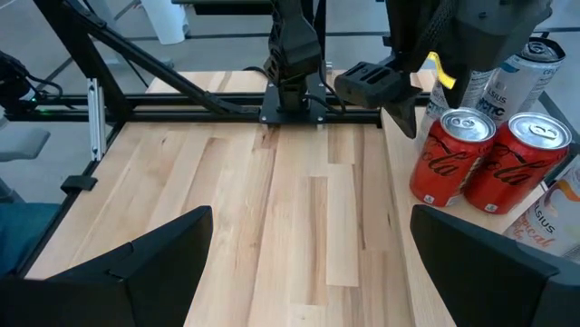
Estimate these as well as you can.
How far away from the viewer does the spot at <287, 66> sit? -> 47.3 cm.
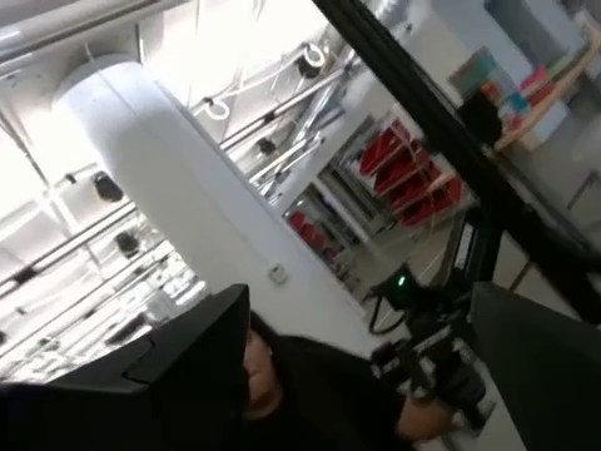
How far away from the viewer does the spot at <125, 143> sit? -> 263.6 cm.
